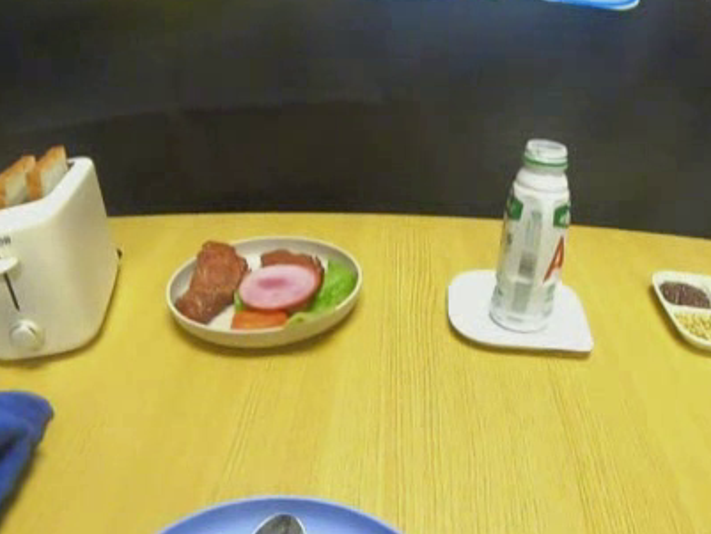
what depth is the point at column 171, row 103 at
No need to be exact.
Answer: about 95 cm
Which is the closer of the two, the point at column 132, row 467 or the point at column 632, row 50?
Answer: the point at column 132, row 467
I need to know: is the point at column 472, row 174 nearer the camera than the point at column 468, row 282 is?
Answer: no
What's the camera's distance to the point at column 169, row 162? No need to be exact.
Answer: about 100 cm
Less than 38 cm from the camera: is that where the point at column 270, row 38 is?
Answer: no
